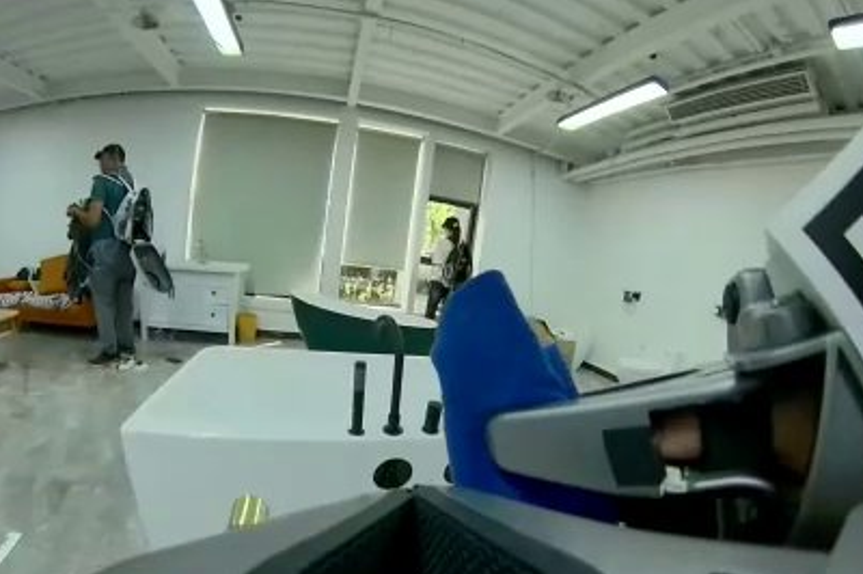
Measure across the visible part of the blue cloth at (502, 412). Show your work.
Real size ≈ 6.1 cm
Edge pixels: (445, 431), (574, 389)
Apparent size = √((574 - 445)² + (431 - 389)²) = 136 px
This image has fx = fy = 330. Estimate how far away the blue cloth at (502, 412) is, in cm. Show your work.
Depth = focal length · real size / apparent size = 330 · 6.1 / 136 = 14.8 cm
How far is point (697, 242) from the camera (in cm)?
267.3
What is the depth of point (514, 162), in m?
3.94
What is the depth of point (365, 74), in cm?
285.6
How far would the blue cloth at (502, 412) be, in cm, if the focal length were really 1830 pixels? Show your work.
Depth = focal length · real size / apparent size = 1830 · 6.1 / 136 = 82.1 cm
